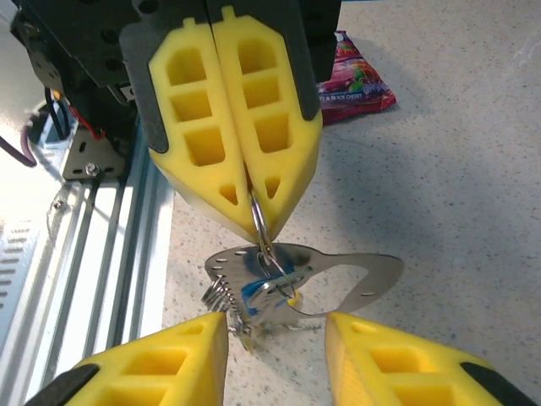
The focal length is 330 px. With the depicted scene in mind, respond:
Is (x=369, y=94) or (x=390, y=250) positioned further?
(x=369, y=94)

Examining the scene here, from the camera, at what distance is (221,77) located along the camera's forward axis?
0.10 metres

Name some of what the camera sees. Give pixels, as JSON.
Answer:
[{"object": "keys", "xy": [254, 294]}, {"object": "keyring", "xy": [260, 227]}, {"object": "flat silver plate", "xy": [372, 279]}]

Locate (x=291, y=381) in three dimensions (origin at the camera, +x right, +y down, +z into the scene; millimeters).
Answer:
(16, 142, 267)

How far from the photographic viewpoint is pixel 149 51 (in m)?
0.10

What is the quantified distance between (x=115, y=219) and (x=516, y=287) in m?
0.40

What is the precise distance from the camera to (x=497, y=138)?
0.39 m

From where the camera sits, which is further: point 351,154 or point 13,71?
point 13,71

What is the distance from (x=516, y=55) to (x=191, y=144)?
0.56 meters

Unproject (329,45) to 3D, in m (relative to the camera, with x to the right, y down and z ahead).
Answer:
(0.024, -0.069, 0.140)

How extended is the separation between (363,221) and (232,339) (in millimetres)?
172

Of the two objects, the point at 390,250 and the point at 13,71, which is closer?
the point at 390,250

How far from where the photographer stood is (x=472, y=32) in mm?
498

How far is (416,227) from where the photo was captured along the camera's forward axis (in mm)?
335

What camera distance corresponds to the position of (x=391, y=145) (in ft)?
1.27

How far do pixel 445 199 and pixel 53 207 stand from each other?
1.371 feet

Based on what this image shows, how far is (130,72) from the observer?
95 mm

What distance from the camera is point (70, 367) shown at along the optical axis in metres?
0.27
